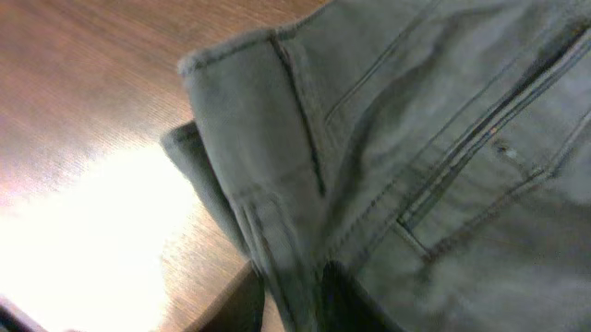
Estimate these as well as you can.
Could you check if pixel 223,265 is closer to the camera than 10cm?
[A] Yes
[B] No
B
what is distance between pixel 551,273 and pixel 402,134
[A] 12.2cm
[B] 34.4cm
[C] 24.4cm
[D] 17.3cm
A
Depth of pixel 402,134 from the viewer?
[A] 32.7cm
[B] 18.9cm
[C] 56.6cm
B
Say the depth of pixel 509,216.
[A] 9.0cm
[B] 37.9cm
[C] 18.5cm
[D] 4.4cm
C
Given pixel 316,119 and pixel 235,302, return the one closer to the camera.
[A] pixel 235,302
[B] pixel 316,119
A
